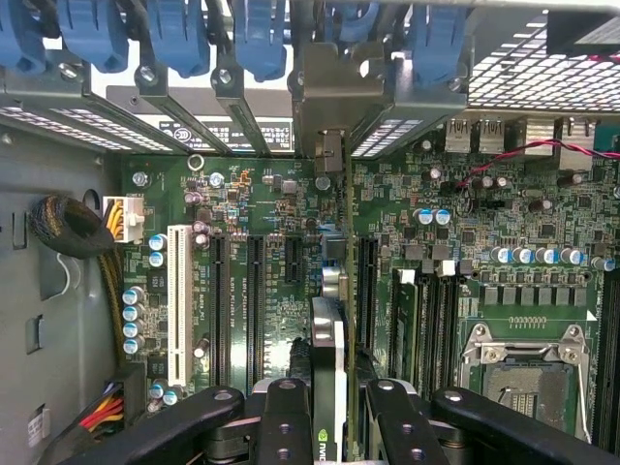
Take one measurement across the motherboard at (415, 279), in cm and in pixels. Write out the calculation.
Physical size: about 27.5 cm
Edges: (124, 248), (601, 300)
Size in the image = sqrt((601 - 124)^2 + (300 - 248)^2) = 480 px
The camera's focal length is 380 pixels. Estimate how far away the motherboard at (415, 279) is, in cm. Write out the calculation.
Distance = focal length * physical size / size in the image = 380 * 27.5 / 480 = 21.8 cm
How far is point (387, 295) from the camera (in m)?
0.216
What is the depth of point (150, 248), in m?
0.209
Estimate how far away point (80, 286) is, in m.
0.183
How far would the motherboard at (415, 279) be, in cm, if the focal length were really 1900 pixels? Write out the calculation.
Distance = focal length * physical size / size in the image = 1900 * 27.5 / 480 = 108.9 cm
